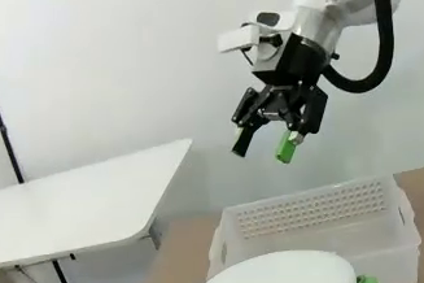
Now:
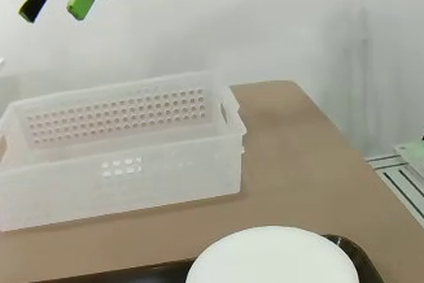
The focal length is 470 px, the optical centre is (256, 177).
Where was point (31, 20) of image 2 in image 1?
[242, 155]
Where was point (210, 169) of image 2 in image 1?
[394, 269]
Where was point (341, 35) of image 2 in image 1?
out of view
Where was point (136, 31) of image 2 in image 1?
hidden
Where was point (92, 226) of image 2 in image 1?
out of view
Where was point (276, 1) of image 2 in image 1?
out of view
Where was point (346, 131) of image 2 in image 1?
out of view
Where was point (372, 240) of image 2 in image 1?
out of view
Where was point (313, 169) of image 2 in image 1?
out of view
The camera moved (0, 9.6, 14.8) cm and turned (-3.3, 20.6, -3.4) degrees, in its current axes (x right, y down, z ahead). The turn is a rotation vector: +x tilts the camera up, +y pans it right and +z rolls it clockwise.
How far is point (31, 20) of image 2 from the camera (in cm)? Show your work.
Same point in image 1: (242, 155)
Lens distortion: too large to triangulate
Estimated depth ≈ 46.4 cm
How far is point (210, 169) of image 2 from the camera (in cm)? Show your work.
Same point in image 1: (394, 269)
Lens distortion: too large to triangulate
Estimated depth ≈ 46.8 cm
